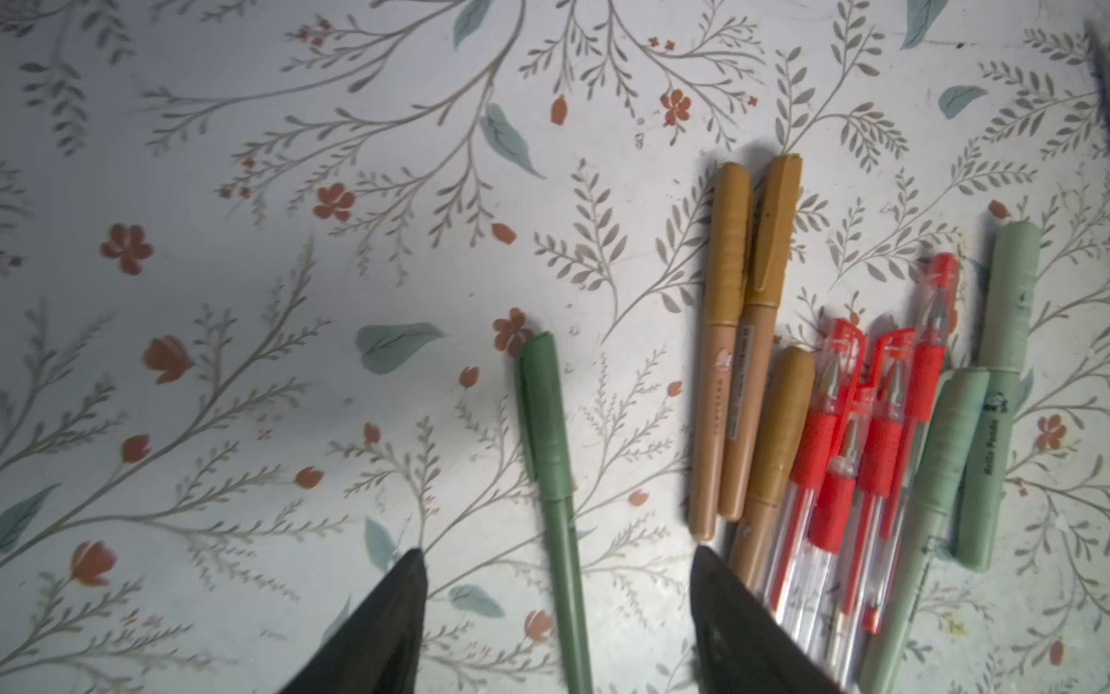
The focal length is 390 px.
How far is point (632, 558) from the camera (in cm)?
15.7
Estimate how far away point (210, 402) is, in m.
0.142
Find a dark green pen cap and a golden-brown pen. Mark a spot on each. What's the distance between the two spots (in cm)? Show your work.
Dark green pen cap: at (537, 360), depth ≈ 14.1 cm
Golden-brown pen: at (784, 172), depth ≈ 14.5 cm
Gap in the image plane ≈ 11.3 cm
Depth gap = 14.5 − 14.1 = 0.4 cm
Total distance = √(gap in the image plane² + depth gap²) = √(11.3² + 0.4²) = 11.3 cm
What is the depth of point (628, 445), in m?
0.157
